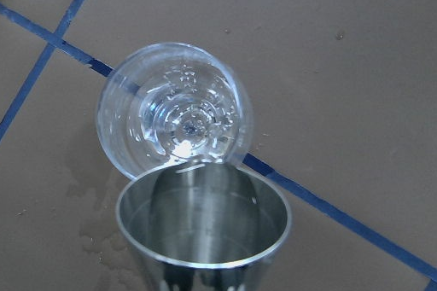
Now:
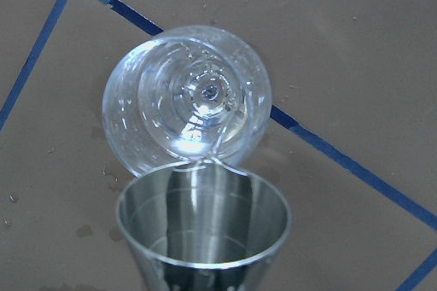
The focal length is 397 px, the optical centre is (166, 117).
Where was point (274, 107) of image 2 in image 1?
[249, 154]
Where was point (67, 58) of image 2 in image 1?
[44, 115]
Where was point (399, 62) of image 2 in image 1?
[360, 108]
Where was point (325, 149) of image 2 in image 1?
[302, 195]
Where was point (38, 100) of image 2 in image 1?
[12, 159]
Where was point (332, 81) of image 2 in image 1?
[302, 128]
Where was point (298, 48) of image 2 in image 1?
[267, 98]
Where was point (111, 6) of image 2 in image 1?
[90, 65]
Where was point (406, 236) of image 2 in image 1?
[391, 281]
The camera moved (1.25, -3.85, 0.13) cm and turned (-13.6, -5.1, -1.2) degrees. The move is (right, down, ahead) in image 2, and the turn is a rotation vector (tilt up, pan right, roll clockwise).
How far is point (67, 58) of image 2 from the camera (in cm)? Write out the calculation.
In image 1: (44, 115)
Lens distortion: small
With the camera's turn undone = (44, 115) rotated by (13.6, 5.1, 1.2) degrees = (80, 18)
Parallax in y = 18 - 58 = -40 px
Pixels from centre = 18 - 117 = -99 px
Depth = (focal length * move down - pixels from centre * move ahead) / parallax = (397 * (-3.85) - (-99) * 0.13) / (-40) = (-1528.45 - (-12.87)) / (-40) = -1515.58 / (-40) = 37.9 cm
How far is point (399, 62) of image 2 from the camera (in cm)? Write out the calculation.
In image 1: (360, 108)
Lens distortion: small
With the camera's turn undone = (360, 108) rotated by (13.6, 5.1, 1.2) degrees = (415, 13)
Parallax in y = 13 - 62 = -49 px
Pixels from centre = 13 - 117 = -104 px
Depth = (focal length * move down - pixels from centre * move ahead) / parallax = (397 * (-3.85) - (-104) * 0.13) / (-49) = (-1528.45 - (-13.52)) / (-49) = -1514.93 / (-49) = 30.9 cm
